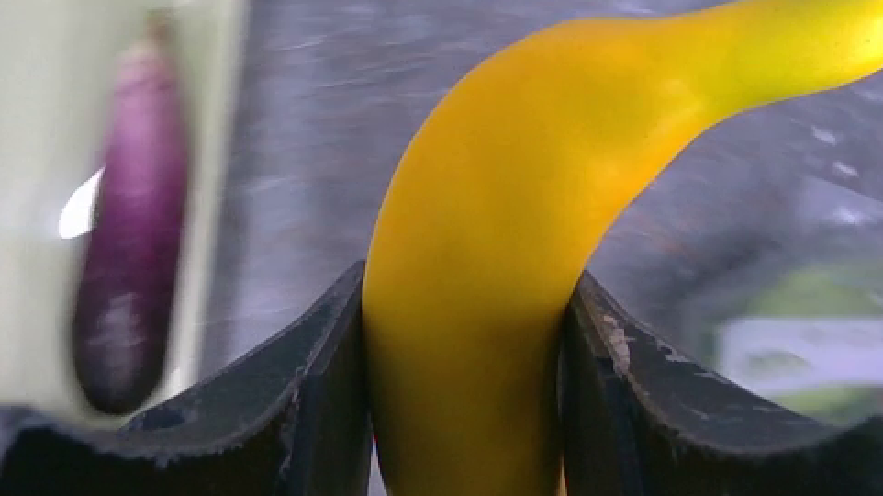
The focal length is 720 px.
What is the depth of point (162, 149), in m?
0.292
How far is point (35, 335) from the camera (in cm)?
30.3
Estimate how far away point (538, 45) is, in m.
0.103
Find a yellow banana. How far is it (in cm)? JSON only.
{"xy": [516, 173], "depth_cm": 10.0}
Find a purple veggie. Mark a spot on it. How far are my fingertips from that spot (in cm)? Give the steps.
Where the fingertips would meet: at (466, 273), depth ≈ 14.9 cm
Purple veggie: at (133, 247), depth ≈ 28.1 cm
Ahead = object depth - fingertip depth = 28.1 - 14.9 = 13.2 cm
Right of the fingertips ≈ -13.4 cm
Down from the fingertips ≈ 0.7 cm
Straight-line distance = √(ahead² + right² + down²) = √(13.2² + (-13.4)² + 0.7²) = 18.8 cm
